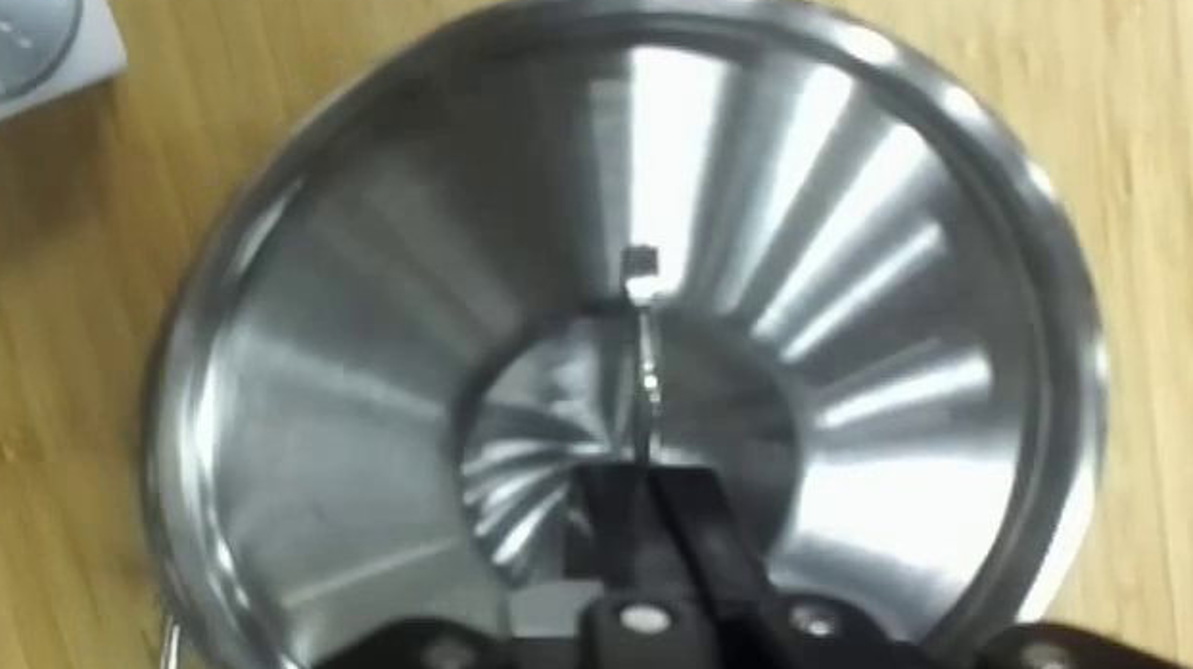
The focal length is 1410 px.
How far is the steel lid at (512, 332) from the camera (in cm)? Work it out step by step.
Physical span: about 11.6 cm
Endpoints: (153, 357), (1091, 294)
Apparent span = sqrt((1091 - 153)^2 + (357 - 294)^2) = 940 px
Depth = focal length * physical span / apparent span = 1410 * 11.6 / 940 = 17.4 cm
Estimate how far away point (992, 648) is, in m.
0.12
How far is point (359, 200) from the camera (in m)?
0.17
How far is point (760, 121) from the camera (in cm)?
16.9
